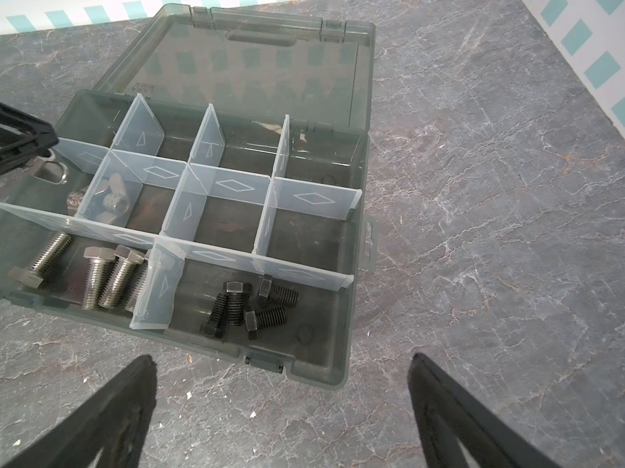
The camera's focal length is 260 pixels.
Q: Is the spot at pixel (216, 231) set back farther from the camera than the spot at pixel (588, 123)? Yes or no?
A: no
Q: Which of these two is further from the camera: the silver wing nut @ (49, 172), the spot at pixel (494, 125)? Answer in a sentence.
A: My answer is the spot at pixel (494, 125).
Q: What depth does the camera see the spot at pixel (84, 159) at? Tell me briefly.
A: Maybe 0.231 m.
Q: Is the spot at pixel (238, 379) in front of the spot at pixel (498, 275), as seen from the camera? Yes or no?
A: yes
Q: What depth does the camera see the spot at pixel (23, 363) at? Tell me briefly.
A: Somewhere near 0.198 m.
Q: Kindly provide the distance between the spot at pixel (588, 123) and the silver wing nut @ (49, 172). Tell me briefly.
A: Roughly 0.558 m.
